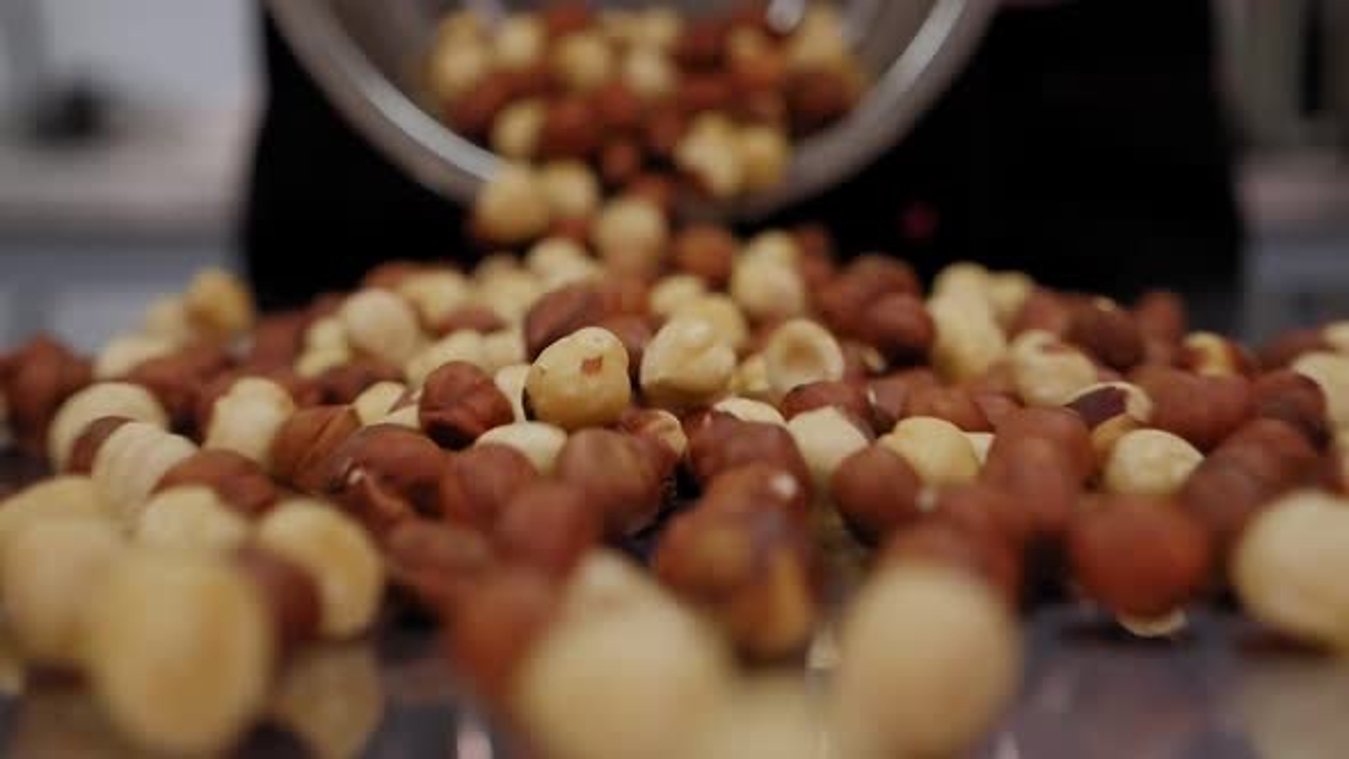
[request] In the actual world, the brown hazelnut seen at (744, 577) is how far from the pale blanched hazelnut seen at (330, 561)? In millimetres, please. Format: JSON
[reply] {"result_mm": 38}
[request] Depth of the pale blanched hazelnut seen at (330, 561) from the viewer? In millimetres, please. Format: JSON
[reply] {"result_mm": 206}
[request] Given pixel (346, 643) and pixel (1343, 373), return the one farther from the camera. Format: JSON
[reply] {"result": "pixel (1343, 373)"}
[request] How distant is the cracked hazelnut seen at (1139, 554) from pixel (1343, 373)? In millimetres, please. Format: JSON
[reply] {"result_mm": 65}
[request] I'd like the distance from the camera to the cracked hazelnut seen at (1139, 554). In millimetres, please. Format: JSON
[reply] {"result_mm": 205}
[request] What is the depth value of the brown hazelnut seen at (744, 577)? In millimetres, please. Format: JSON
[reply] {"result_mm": 194}
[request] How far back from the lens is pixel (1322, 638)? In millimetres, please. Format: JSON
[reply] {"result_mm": 203}
